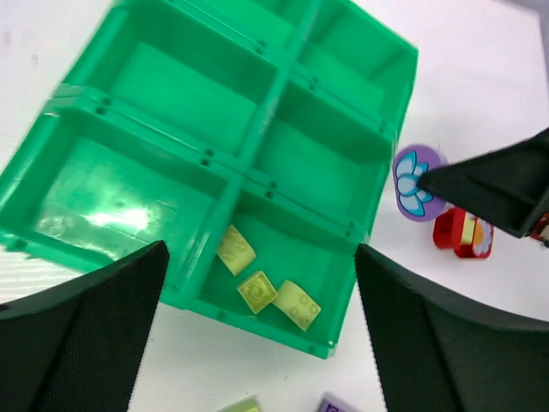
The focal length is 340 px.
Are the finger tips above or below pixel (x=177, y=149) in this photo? below
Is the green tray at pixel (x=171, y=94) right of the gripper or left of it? left
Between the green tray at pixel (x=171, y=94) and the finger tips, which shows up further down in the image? the finger tips
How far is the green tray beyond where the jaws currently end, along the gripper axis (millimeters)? 235
